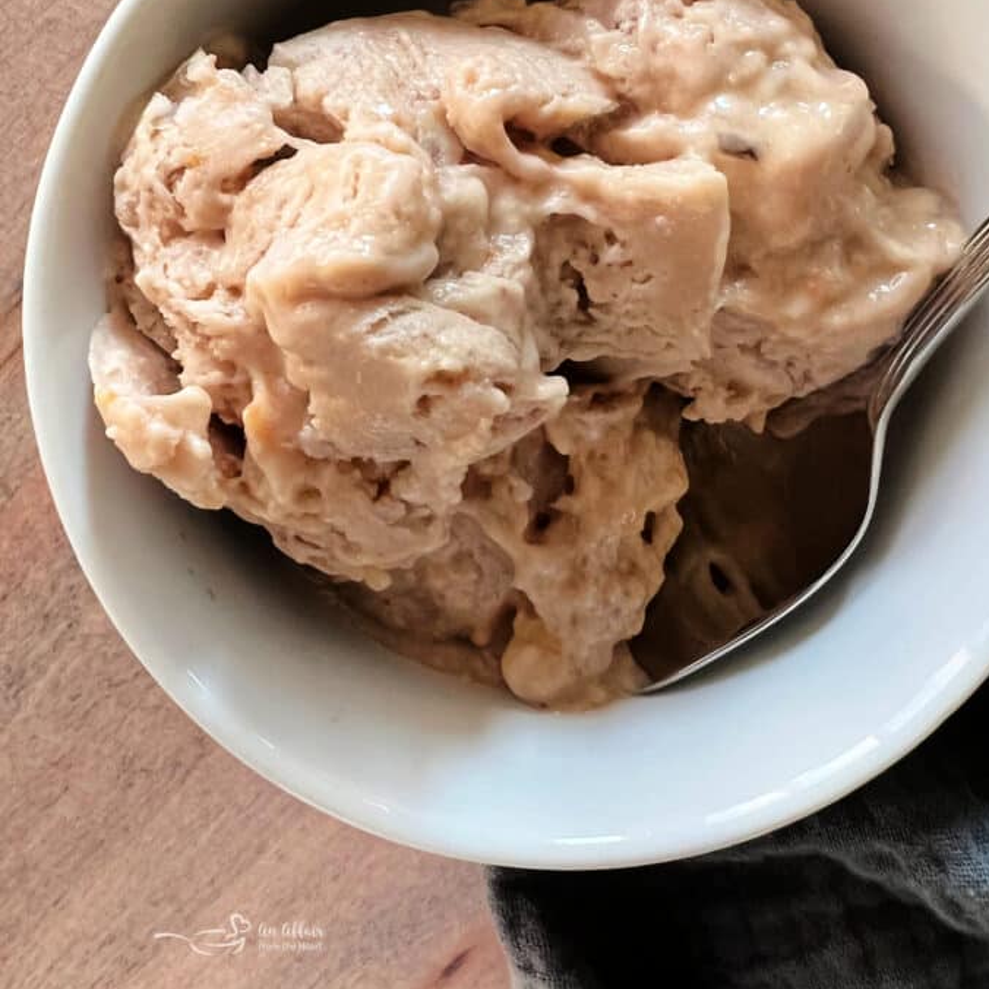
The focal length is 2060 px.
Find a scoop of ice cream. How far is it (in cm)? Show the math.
Position in the image: (504, 294)
Opposite edges: (114, 438), (887, 149)
Span in the image = √((887 − 114)² + (438 − 149)²) = 825 px
Real span ≈ 10.3 cm
Distance = focal length × real span ÷ span in the image = 2060 × 10.3 ÷ 825 = 25.7 cm
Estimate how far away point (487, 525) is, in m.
0.27
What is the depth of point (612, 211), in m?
0.25
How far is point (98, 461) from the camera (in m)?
0.26
